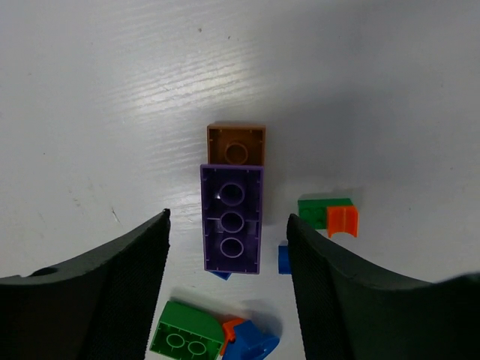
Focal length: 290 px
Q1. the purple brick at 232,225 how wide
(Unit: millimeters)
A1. 31 millimeters

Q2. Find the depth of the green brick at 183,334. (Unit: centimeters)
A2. 20.5 centimeters

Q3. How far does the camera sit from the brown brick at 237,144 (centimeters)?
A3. 15.9 centimeters

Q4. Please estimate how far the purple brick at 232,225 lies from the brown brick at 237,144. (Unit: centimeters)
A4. 4.4 centimeters

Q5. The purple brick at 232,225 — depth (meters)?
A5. 0.158 meters

